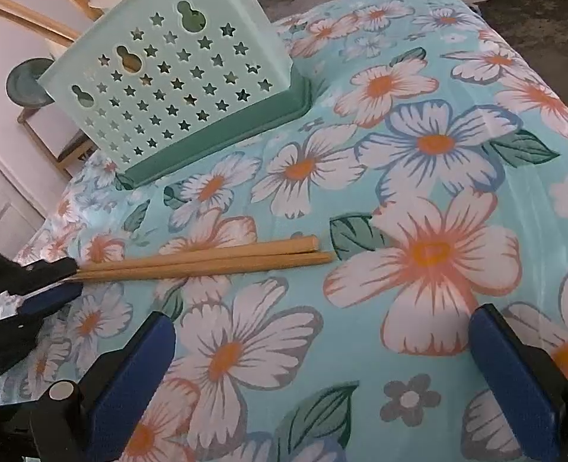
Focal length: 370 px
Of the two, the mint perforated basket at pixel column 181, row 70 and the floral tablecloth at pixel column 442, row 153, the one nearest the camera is the floral tablecloth.
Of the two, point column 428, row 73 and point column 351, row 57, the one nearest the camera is point column 428, row 73.
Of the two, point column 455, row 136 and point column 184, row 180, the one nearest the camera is point column 455, row 136.
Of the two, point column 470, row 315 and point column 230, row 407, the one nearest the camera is point column 470, row 315.
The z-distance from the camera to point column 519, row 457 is 66 millimeters.
